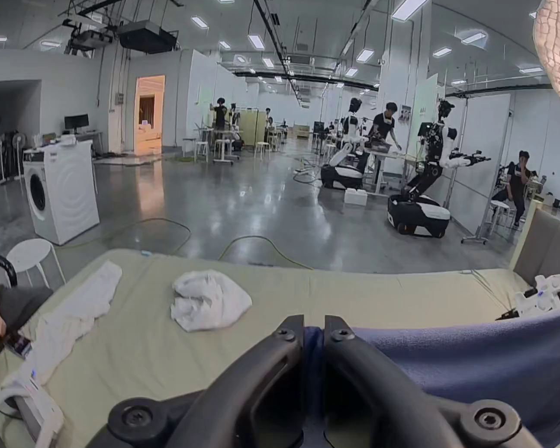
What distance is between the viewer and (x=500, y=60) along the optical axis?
4165 mm

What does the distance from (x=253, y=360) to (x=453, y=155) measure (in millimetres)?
2965

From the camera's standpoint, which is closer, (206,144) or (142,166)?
(142,166)

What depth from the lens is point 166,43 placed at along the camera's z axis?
4971 mm

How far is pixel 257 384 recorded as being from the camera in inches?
2.59

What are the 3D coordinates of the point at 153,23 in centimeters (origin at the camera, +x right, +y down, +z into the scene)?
(-333.0, -476.6, 415.8)

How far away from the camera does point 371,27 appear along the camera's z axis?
15.369 feet

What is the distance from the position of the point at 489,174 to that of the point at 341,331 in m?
3.043

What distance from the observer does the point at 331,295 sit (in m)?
0.799

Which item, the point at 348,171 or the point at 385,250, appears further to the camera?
the point at 348,171

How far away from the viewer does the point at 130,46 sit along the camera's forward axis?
4.603 meters

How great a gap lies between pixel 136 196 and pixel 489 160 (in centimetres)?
433.6

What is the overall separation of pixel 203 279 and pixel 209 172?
406.8 cm

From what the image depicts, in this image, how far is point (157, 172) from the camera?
4304mm

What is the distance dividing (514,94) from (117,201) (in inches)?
409.72

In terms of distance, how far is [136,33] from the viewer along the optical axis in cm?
411.0

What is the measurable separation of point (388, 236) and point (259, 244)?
1332 millimetres

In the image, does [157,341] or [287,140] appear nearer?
[157,341]

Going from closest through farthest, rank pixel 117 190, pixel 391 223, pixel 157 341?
pixel 157 341, pixel 391 223, pixel 117 190

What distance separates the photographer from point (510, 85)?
171.81 inches

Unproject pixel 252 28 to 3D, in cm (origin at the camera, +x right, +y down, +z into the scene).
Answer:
(-98.0, -544.4, 545.5)

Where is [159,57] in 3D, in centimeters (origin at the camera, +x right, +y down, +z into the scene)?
(-355.9, -453.2, 533.4)

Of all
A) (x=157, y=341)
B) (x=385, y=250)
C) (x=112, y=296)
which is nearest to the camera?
(x=157, y=341)
